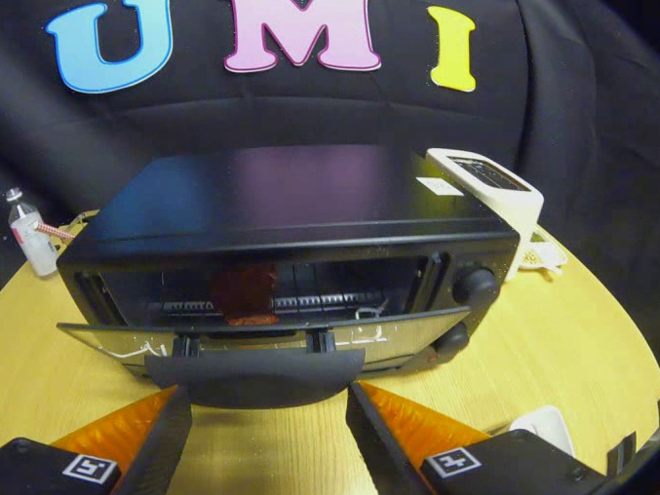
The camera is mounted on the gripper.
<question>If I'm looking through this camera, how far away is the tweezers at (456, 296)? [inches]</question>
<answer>no tweezers in this image</answer>
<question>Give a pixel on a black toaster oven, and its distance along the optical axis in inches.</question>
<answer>(292, 219), 8.0 in</answer>
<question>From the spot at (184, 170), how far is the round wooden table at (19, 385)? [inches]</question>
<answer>15.0</answer>
